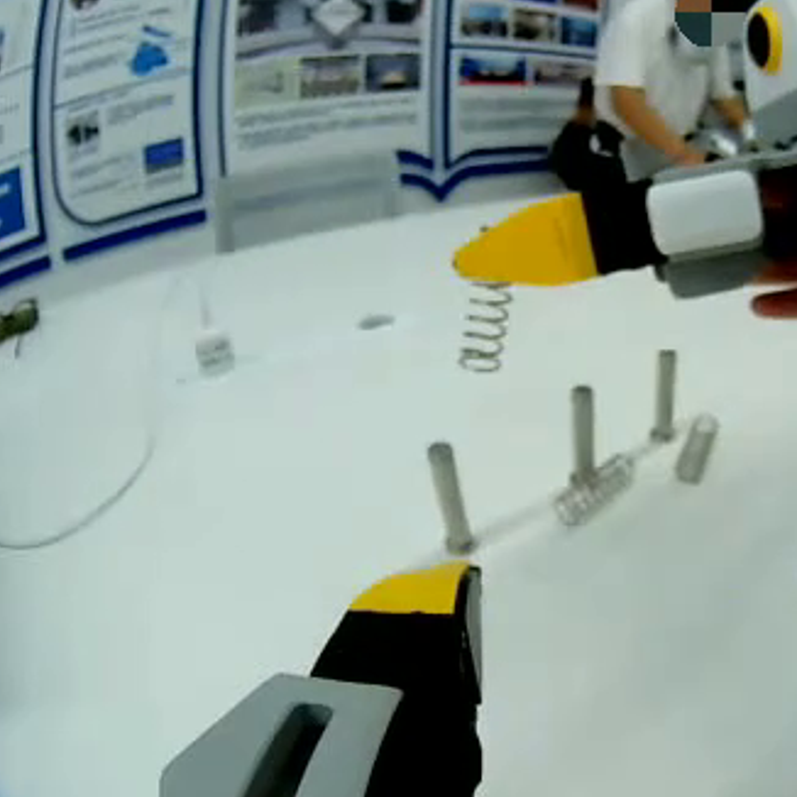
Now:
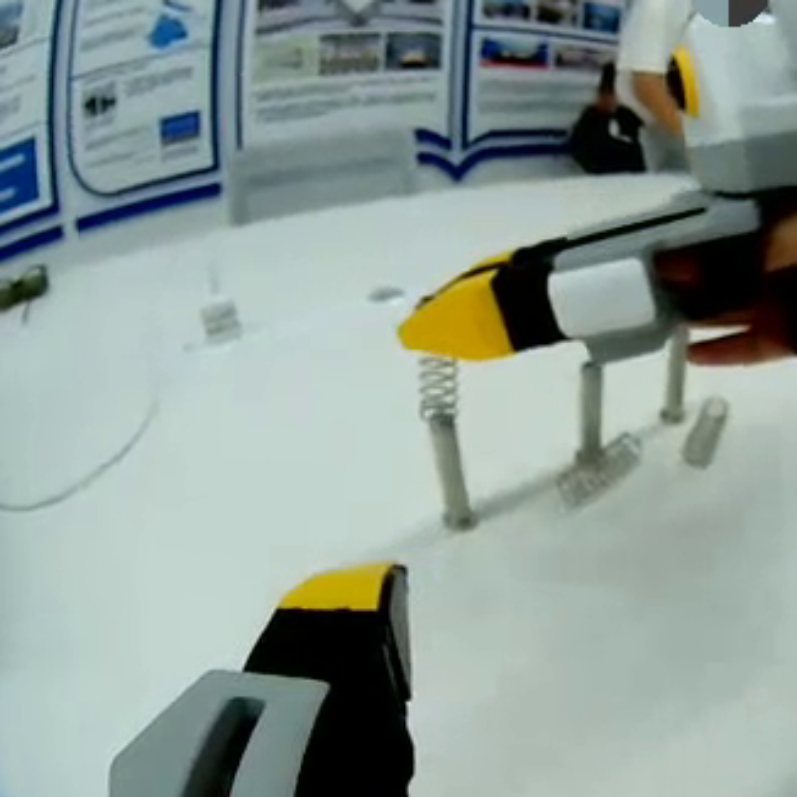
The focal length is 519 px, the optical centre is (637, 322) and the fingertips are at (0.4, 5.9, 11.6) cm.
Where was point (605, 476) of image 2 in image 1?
[600, 495]
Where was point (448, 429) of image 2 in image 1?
[447, 458]
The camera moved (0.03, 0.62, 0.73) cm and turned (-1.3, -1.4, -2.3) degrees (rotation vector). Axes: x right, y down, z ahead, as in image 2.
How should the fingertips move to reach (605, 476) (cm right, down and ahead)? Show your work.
Match in image 1: (600, 495)
Lens distortion: small
Corrected for the turn = (600, 495) rotated by (1.3, 1.4, 2.3) degrees = (606, 480)
Shift in y = 480 - 476 = 4 px, too small to triangulate
Depth ~ 25.9 cm
Right of the camera ~ -1.7 cm
Down from the camera ~ 7.9 cm
Offset = (right, down, depth) - fingertips = (-1.7, 7.9, 25.9) - (0.4, 5.9, 11.6) = (-2.1, 2.0, 14.3) cm
If I closed now, would that point be between the fingertips? no
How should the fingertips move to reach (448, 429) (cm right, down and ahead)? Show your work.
Match in image 1: (447, 458)
Lens distortion: too large to triangulate
Depth ~ 19.7 cm
Right of the camera ~ -7.6 cm
Down from the camera ~ 4.3 cm
Offset = (right, down, depth) - fingertips = (-7.6, 4.3, 19.7) - (0.4, 5.9, 11.6) = (-8.0, -1.6, 8.1) cm
If I closed now, would that point be between the fingertips? no
